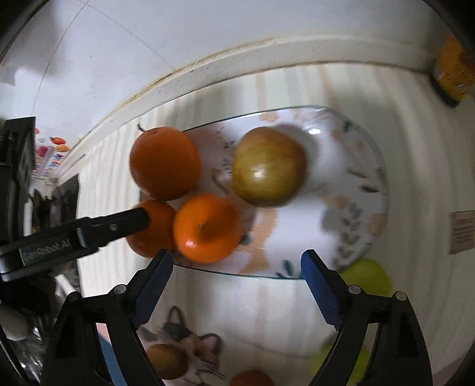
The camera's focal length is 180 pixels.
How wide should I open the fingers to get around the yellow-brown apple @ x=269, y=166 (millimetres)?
58 mm
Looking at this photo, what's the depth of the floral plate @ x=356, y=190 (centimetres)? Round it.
14 cm
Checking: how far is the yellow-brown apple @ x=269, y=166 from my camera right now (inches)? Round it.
5 in
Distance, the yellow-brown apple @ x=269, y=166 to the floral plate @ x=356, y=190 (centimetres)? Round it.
9 cm
